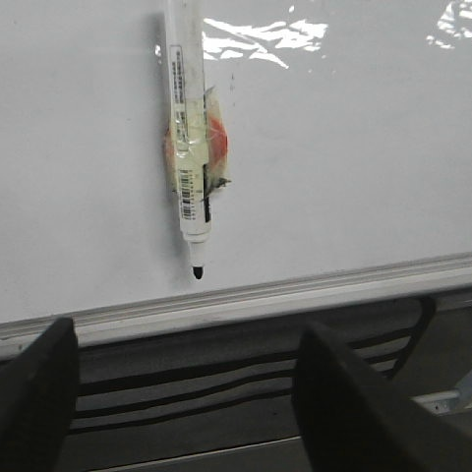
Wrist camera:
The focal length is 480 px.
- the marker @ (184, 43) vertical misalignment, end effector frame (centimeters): up: 6.8
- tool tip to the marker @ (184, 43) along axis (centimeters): 11.6
